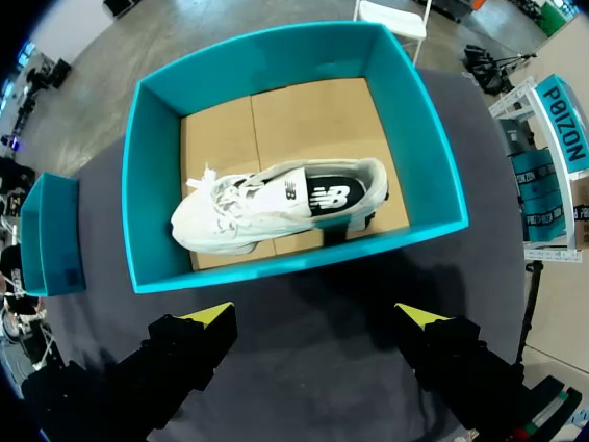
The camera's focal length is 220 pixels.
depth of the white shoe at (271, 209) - 22.4 centimeters
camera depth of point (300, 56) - 26.7 centimeters
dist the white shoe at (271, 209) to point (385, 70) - 26.1 centimeters
